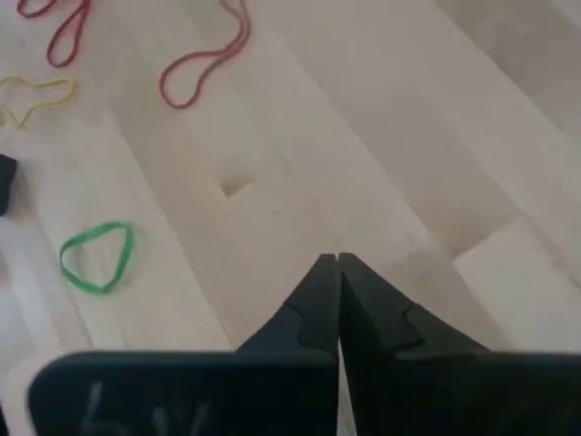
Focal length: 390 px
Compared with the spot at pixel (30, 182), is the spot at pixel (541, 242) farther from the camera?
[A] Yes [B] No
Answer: [B] No
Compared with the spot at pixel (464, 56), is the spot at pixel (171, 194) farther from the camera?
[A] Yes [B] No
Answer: [A] Yes
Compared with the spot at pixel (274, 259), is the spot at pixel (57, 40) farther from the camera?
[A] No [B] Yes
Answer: [B] Yes
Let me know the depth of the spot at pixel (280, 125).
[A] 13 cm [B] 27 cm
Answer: [B] 27 cm
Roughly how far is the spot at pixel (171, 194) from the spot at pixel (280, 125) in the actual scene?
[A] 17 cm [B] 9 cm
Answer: [B] 9 cm
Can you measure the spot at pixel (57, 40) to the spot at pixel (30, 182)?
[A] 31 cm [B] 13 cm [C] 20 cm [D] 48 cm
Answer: [B] 13 cm
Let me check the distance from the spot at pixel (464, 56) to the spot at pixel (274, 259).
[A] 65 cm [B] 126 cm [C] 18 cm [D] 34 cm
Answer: [C] 18 cm
